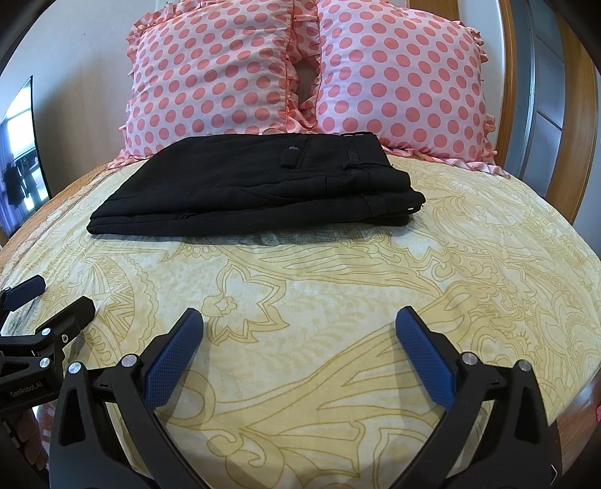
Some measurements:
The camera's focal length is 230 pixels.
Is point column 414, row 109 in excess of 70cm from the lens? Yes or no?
No
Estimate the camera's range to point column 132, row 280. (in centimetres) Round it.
I'd say 13cm.
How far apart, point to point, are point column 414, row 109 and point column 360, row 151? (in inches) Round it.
Estimated: 8in.
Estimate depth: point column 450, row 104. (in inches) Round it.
12in, roughly.
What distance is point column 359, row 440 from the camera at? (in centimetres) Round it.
7cm.
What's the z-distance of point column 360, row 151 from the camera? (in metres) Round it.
0.25m from the camera.
